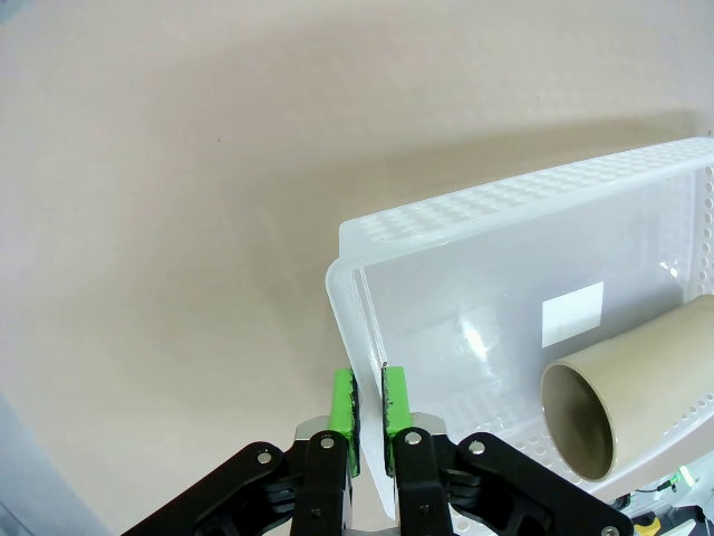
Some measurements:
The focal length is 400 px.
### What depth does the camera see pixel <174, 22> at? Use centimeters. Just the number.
18.1

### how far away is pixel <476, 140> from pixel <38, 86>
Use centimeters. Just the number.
28.4

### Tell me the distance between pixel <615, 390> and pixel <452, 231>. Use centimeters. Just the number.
14.8

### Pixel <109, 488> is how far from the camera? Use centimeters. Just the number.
33.6

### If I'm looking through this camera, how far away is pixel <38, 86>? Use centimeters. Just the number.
18.6

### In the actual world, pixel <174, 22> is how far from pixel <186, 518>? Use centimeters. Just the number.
23.3

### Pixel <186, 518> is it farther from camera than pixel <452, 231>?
no

